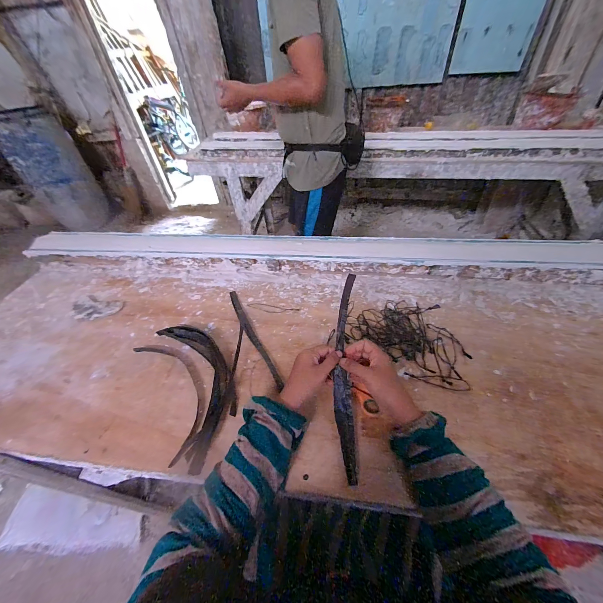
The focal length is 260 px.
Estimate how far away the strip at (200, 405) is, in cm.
49.3
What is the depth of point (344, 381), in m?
0.411
